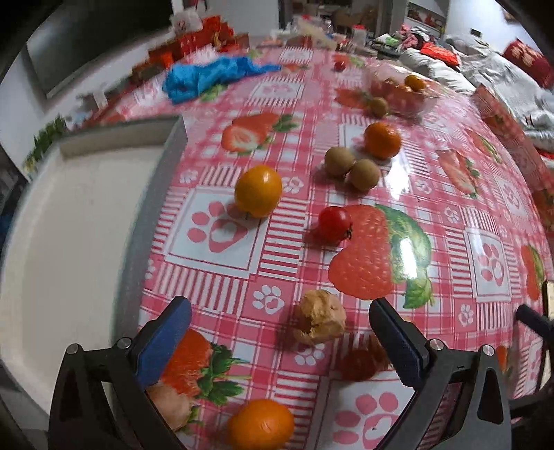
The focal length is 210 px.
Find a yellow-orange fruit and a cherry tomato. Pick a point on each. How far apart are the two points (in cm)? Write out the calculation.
Yellow-orange fruit: at (259, 190), depth: about 13.5 cm
Cherry tomato: at (334, 223), depth: about 13.2 cm
Gap across the image: about 5.2 cm
Depth gap = 13.5 - 13.2 = 0.3 cm
Distance = sqrt(gap across the image^2 + depth gap^2) = sqrt(5.2^2 + 0.3^2) = 5.2 cm
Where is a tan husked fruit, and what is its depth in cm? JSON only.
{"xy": [320, 322], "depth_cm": 10.3}
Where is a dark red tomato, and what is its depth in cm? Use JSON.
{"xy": [358, 363], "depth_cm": 10.7}
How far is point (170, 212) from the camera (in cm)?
16.3
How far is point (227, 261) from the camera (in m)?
0.142
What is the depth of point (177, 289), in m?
0.133
